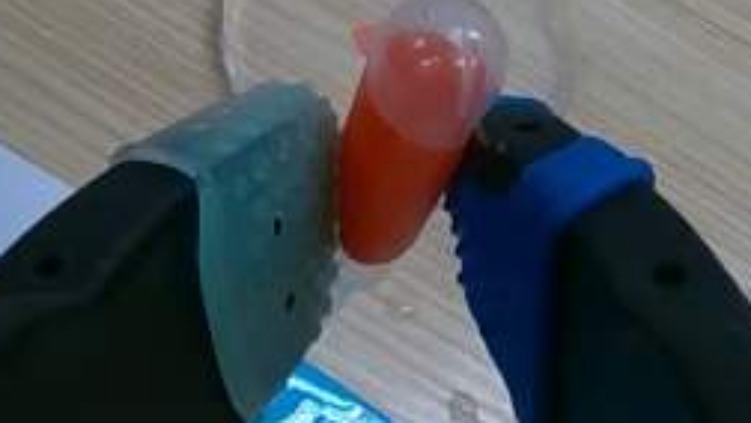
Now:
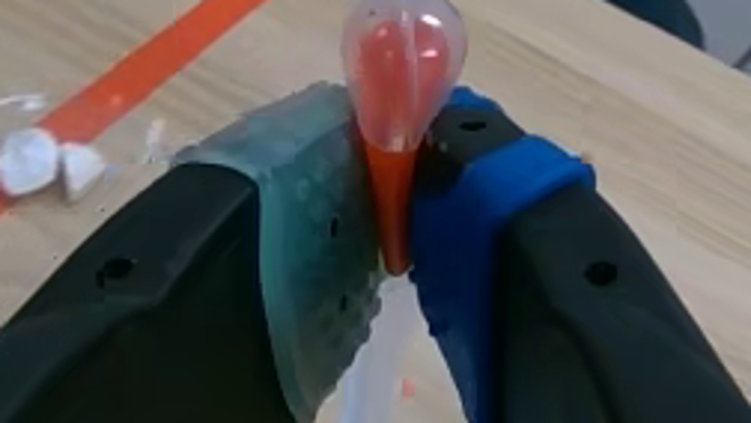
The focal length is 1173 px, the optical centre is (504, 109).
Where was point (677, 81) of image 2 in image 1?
out of view
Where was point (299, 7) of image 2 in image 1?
out of view
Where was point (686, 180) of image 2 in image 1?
out of view
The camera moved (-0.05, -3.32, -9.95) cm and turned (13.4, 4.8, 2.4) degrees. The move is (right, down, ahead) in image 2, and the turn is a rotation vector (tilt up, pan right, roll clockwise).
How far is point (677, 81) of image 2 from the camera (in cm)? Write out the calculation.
In image 1: out of view, so can't triangulate
Estimated depth ≈ 59.0 cm
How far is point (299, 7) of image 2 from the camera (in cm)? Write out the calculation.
In image 1: out of view, so can't triangulate
Estimated depth ≈ 53.5 cm
